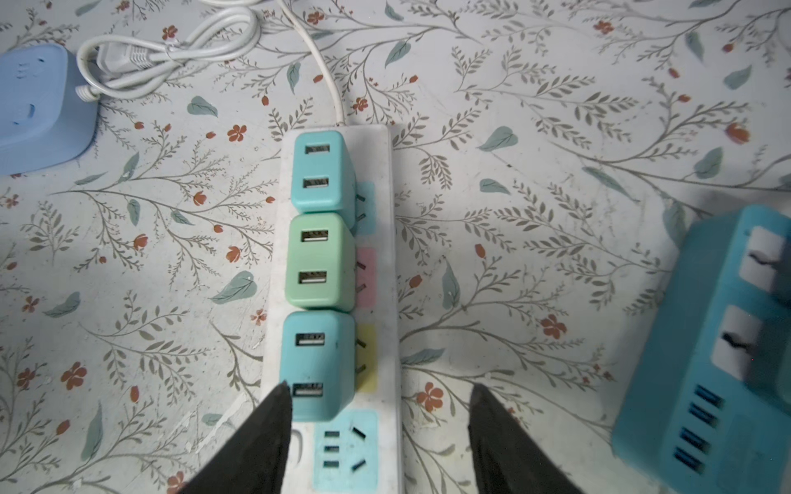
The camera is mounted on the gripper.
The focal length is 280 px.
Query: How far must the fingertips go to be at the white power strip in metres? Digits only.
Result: 0.061
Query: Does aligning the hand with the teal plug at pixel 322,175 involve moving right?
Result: no
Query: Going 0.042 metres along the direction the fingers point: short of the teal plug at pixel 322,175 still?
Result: yes
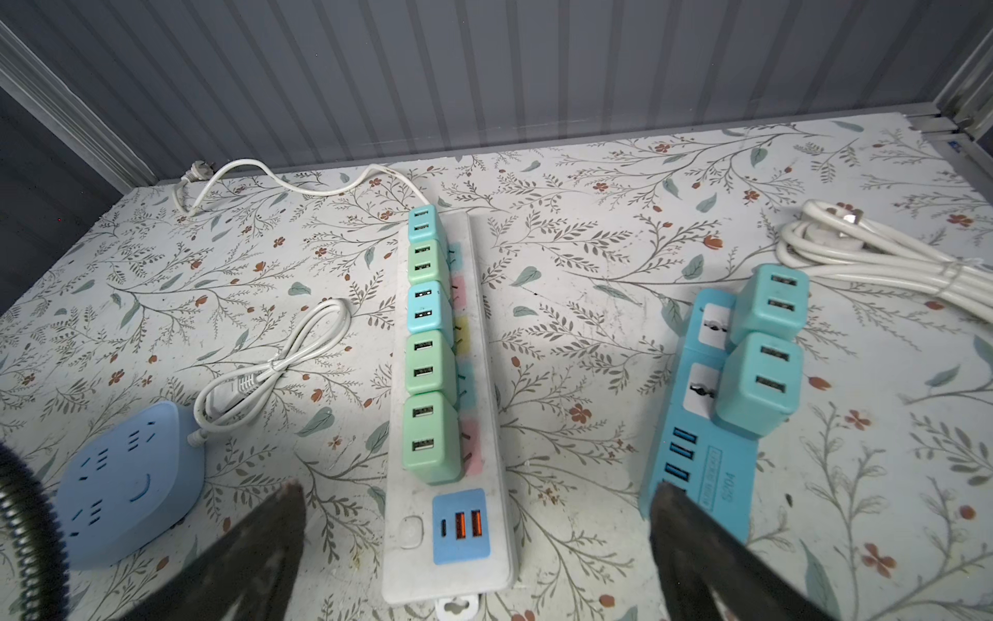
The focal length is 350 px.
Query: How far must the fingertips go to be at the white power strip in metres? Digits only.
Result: 0.147
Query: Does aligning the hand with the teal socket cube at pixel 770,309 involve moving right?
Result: yes
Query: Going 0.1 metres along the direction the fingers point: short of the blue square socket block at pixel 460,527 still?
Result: no
